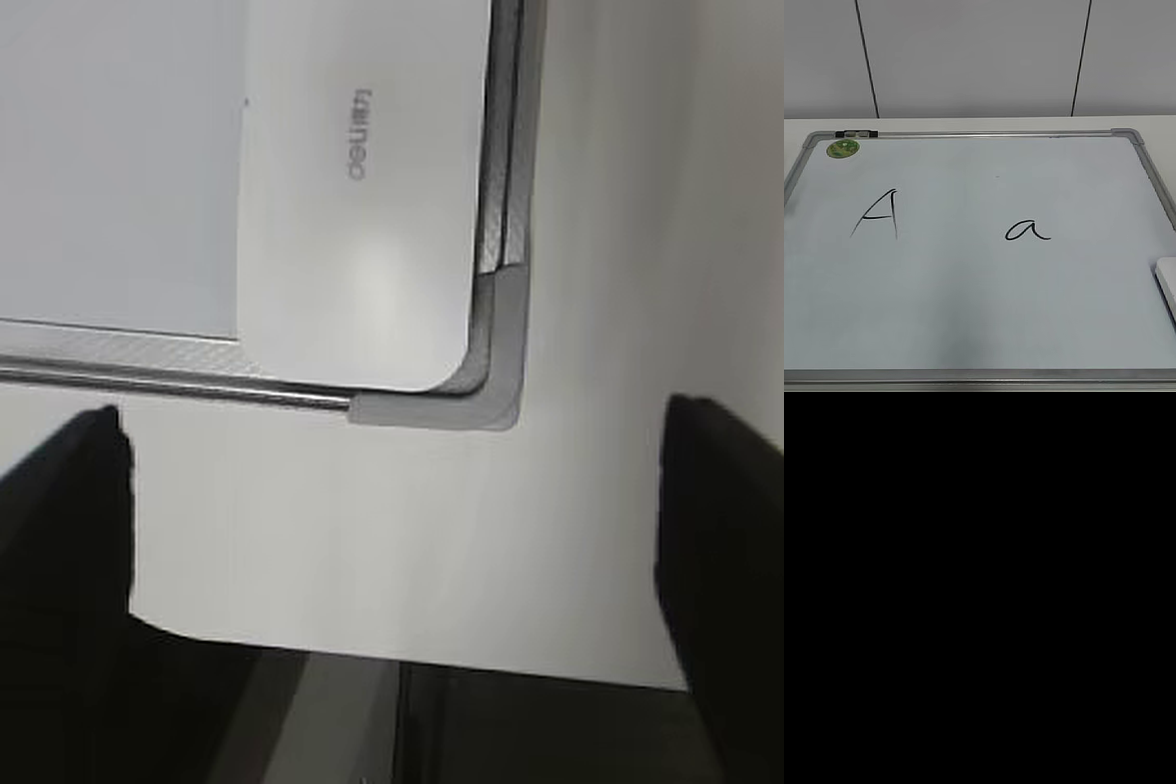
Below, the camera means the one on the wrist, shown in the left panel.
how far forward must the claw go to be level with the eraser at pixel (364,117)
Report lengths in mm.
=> 172 millimetres along the approach axis.
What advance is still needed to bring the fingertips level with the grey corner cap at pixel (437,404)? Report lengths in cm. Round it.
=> 15 centimetres ahead.
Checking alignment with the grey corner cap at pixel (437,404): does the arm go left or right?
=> My answer: right.
